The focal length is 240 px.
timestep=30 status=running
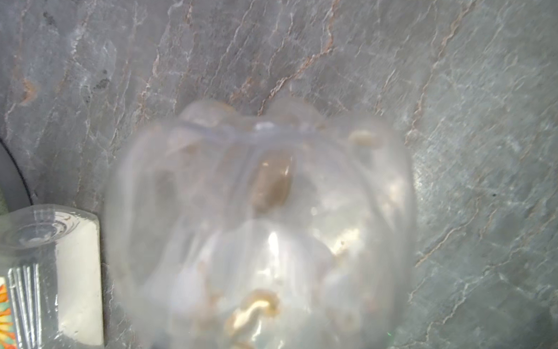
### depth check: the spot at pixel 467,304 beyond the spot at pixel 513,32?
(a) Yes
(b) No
a

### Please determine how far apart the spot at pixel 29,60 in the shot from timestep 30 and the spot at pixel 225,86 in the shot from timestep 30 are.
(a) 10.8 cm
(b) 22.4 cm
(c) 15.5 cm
c

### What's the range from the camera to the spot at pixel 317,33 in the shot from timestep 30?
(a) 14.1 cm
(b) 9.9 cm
a

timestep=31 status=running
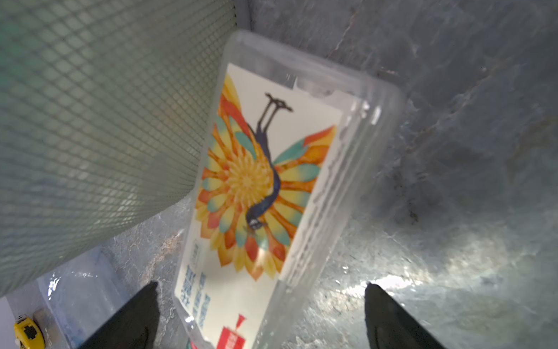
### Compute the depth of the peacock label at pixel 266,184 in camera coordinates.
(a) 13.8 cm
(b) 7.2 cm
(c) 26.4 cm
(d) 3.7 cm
b

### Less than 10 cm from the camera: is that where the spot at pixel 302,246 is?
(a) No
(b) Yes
b

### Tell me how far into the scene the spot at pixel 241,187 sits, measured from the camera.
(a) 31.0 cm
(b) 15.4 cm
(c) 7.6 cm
c

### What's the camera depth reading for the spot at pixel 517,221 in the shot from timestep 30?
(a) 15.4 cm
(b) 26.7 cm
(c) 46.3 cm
a

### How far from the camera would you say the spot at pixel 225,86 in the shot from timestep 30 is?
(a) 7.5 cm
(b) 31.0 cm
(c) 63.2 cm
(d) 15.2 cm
d

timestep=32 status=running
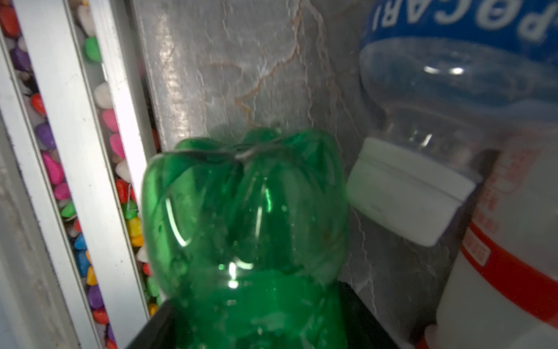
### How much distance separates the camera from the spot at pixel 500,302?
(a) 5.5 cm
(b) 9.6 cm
b

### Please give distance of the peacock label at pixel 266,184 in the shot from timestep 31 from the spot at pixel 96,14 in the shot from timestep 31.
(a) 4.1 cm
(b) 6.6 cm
b

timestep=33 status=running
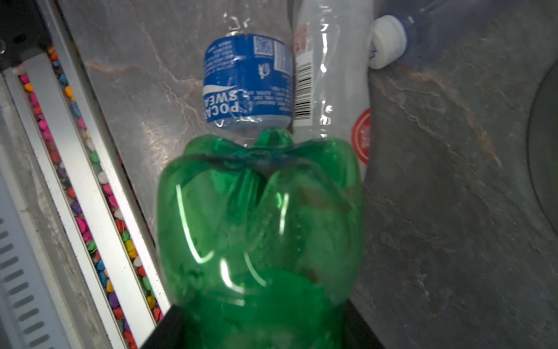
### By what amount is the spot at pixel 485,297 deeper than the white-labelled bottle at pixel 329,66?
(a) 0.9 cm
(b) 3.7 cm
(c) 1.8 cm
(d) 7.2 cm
d

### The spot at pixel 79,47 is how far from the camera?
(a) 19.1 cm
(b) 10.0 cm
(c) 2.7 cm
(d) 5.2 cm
a

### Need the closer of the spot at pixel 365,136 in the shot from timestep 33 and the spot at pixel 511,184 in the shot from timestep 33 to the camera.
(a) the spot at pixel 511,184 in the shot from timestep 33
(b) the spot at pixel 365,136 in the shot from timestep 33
b

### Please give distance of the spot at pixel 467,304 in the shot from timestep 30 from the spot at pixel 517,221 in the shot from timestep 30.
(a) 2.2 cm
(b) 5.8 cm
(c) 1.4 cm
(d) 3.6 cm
b

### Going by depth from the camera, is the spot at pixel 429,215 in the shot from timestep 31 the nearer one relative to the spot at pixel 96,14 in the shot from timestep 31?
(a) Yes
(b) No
b

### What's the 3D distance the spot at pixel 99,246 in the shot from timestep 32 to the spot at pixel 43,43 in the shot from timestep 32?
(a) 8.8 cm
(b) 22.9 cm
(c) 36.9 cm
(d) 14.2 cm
a

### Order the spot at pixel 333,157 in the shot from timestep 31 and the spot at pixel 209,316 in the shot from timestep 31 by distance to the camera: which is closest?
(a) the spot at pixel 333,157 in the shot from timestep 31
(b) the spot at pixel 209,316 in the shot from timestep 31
a

